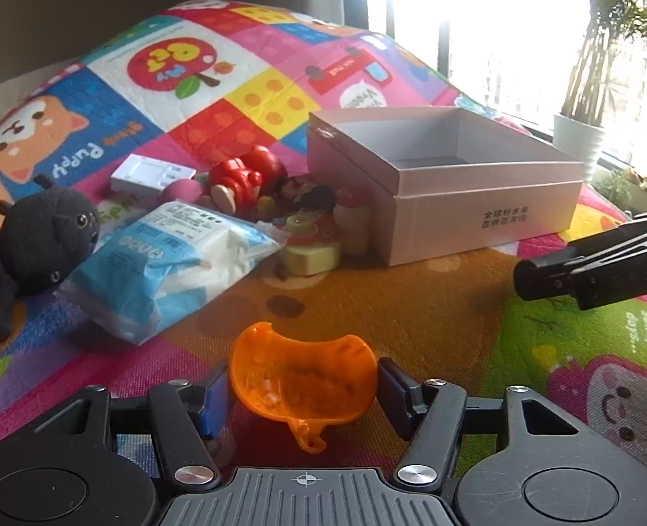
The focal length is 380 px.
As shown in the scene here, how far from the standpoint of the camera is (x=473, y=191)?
239 millimetres

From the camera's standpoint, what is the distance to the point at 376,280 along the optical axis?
24.1 cm

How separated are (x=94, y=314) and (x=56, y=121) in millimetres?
317

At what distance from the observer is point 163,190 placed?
0.30m

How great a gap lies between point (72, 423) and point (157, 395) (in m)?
0.03

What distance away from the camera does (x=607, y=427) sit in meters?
0.14

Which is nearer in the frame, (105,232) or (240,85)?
(105,232)

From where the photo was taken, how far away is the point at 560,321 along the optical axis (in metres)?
0.20

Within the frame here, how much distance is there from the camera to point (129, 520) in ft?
0.14

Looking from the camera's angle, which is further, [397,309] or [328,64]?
[328,64]

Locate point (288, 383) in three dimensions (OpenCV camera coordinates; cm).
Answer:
(-1.3, 4.5, 13.5)

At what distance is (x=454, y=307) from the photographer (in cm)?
21.8

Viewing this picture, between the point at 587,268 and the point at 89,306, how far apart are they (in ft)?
0.84

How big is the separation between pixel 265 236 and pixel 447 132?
0.30m

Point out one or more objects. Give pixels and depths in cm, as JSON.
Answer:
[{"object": "play mat", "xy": [404, 314], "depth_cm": 21.3}]

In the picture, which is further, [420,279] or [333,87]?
[333,87]

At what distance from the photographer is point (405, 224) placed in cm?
23.6

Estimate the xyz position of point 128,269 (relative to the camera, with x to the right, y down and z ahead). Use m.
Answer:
(-0.104, 0.003, 0.184)
